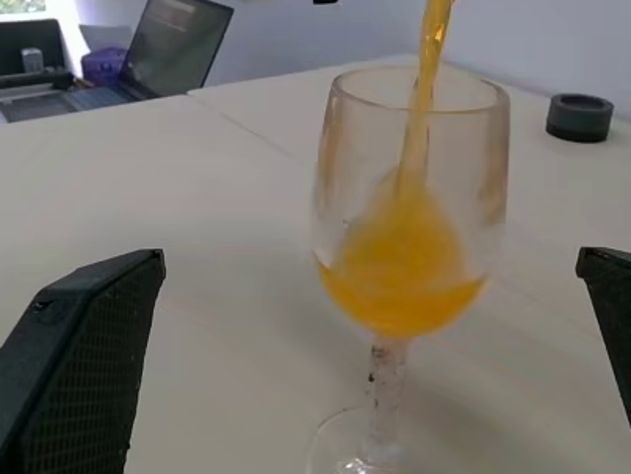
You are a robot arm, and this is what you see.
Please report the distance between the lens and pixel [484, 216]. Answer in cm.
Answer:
roughly 19.9 centimeters
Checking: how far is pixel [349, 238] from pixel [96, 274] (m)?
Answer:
roughly 0.123 meters
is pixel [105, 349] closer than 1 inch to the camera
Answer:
no
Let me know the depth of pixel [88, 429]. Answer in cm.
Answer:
roughly 7.1 centimeters
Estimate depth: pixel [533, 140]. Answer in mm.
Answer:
roughly 637 millimeters
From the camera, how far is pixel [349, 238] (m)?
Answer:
roughly 0.201 meters
